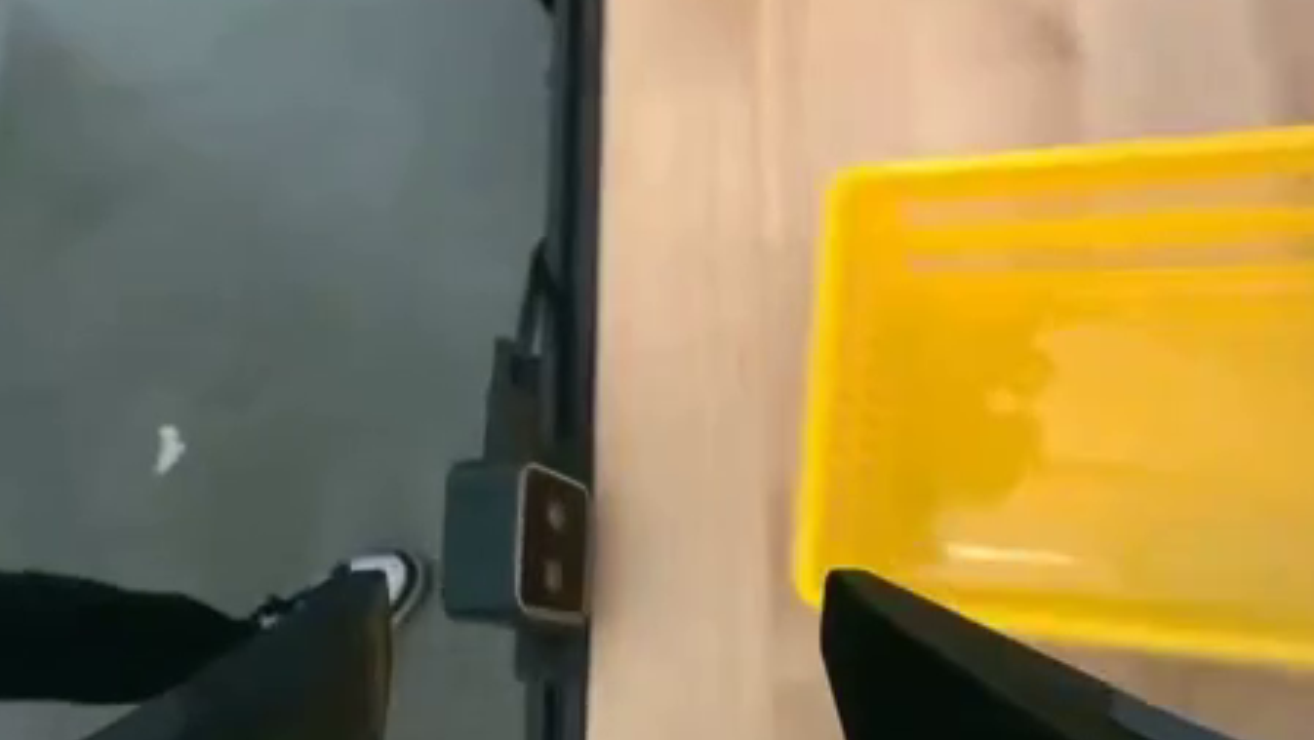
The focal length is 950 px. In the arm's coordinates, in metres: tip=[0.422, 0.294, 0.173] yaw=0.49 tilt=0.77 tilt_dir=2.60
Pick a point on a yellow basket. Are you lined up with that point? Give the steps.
Yellow basket: pixel (1151, 410)
Going straight down, the gripper lands at: (862, 669)
Error right in the image ≈ 0.080 m
Error up in the image ≈ 0.064 m
Image right, in the arm's axes = (cos(yaw), sin(yaw)) = (cos(0.49), sin(0.49)) = (0.882, 0.471)
Image up, in the arm's axes = (-sin(yaw), cos(yaw)) = (-0.471, 0.882)
Move = error right × image right + error up × image up = 0.080 × (0.882, 0.471) + 0.064 × (-0.471, 0.882) = (0.040, 0.094) m
Target = tip + move = (0.422, 0.294) + (0.040, 0.094) = (0.462, 0.388) m
Distance to move = √(0.040² + 0.094²) = 0.102 m
Lined up (within 0.02 m)? 0.102 ≥ 0.02, so no
